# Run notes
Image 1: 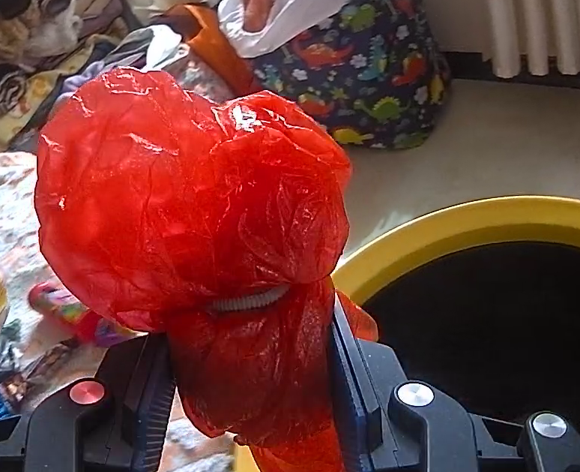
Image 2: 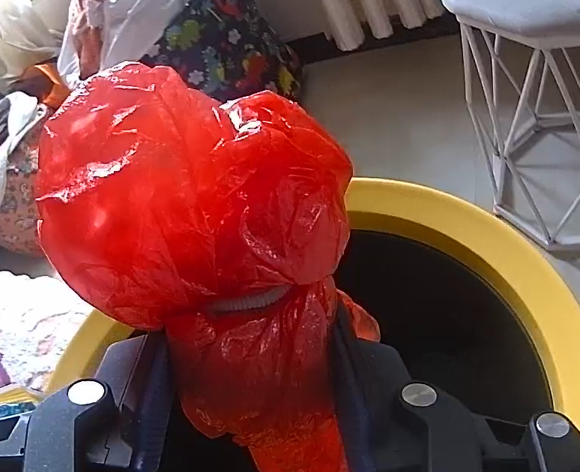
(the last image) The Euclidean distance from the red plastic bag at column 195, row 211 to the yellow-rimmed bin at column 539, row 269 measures 5.7 inches.
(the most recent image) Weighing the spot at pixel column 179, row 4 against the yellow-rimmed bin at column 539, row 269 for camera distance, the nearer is the yellow-rimmed bin at column 539, row 269.
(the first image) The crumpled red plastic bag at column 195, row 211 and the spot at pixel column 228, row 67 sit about 63.2 inches from each other.
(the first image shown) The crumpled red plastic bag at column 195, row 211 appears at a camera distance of 3.3 inches.
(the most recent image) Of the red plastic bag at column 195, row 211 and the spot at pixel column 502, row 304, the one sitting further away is the spot at pixel column 502, row 304.
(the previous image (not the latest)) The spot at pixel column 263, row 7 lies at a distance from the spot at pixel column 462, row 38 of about 23.7 inches.
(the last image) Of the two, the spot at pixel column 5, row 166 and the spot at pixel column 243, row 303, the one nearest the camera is the spot at pixel column 243, row 303.
